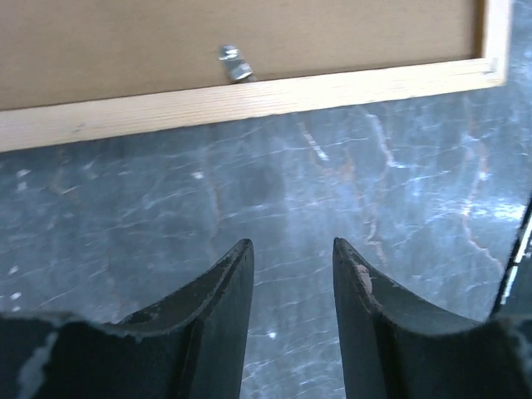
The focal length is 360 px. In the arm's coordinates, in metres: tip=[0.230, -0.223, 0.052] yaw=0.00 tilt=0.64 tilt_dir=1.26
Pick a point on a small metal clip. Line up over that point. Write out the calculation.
Small metal clip: at (238, 68)
Spot straight below the gripper: (273, 212)
Offset right in the image ≈ -0.016 m
Offset up in the image ≈ 0.072 m
Image right, in the arm's axes = (cos(yaw), sin(yaw)) = (cos(0.00), sin(0.00)) = (1.000, 0.000)
Image up, in the arm's axes = (-sin(yaw), cos(yaw)) = (0.000, 1.000)
Move = offset right * image right + offset up * image up = -0.016 * (1.000, 0.000) + 0.072 * (0.000, 1.000) = (-0.016, 0.072) m
New position = tip + move = (0.230, -0.223) + (-0.016, 0.072) = (0.214, -0.151) m
Distance to move = sqrt((-0.016)^2 + 0.072^2) = 0.074 m
Lined up before the move (within 0.02 m)? 0.074 >= 0.02, so no
